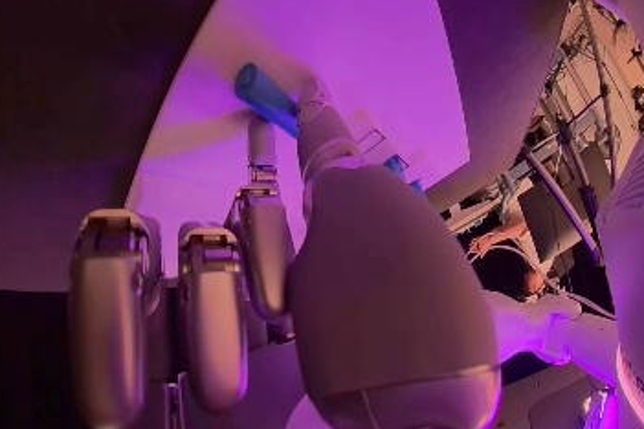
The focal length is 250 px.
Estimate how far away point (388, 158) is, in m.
0.190
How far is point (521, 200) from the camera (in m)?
1.048
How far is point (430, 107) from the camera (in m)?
0.187
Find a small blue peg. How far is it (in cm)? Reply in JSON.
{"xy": [257, 88], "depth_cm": 10.7}
